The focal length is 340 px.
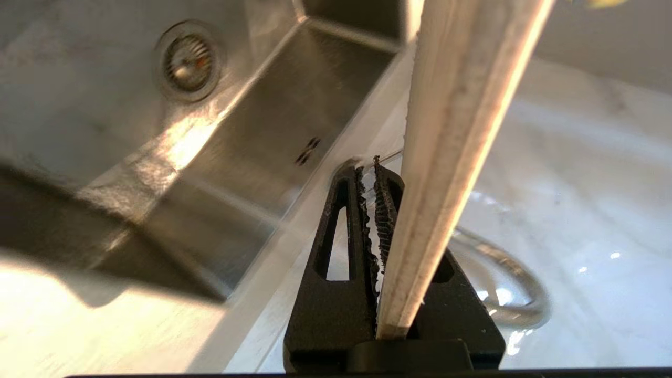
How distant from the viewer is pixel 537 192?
0.546 m

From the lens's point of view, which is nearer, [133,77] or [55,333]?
[55,333]

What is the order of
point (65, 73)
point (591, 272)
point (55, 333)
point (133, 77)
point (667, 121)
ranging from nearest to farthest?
1. point (55, 333)
2. point (65, 73)
3. point (133, 77)
4. point (591, 272)
5. point (667, 121)

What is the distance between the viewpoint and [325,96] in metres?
0.568

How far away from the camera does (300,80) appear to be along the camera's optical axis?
0.586 meters

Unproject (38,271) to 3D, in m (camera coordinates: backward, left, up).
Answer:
(-0.214, 0.188, -0.052)

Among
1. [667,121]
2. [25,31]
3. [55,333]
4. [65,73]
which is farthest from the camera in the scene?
[667,121]

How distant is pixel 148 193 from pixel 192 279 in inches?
6.13

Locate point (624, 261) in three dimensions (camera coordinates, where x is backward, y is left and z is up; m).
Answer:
(-0.478, -0.417, -0.103)

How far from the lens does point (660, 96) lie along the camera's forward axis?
0.567 m

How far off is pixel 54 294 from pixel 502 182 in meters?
0.584

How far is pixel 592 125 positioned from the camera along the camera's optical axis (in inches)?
22.58

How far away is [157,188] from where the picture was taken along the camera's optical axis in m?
0.524

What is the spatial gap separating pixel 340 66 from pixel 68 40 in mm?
377

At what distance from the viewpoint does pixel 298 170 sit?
0.522 metres

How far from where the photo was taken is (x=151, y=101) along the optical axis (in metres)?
0.461

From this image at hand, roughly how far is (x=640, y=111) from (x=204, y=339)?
76.6cm

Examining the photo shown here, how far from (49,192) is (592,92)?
0.845 metres

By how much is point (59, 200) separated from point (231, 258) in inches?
8.59

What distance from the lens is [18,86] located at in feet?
1.092

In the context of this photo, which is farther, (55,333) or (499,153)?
(499,153)

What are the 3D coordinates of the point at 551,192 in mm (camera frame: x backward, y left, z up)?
(-541, -351, -3)

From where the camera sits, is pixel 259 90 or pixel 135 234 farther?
pixel 259 90
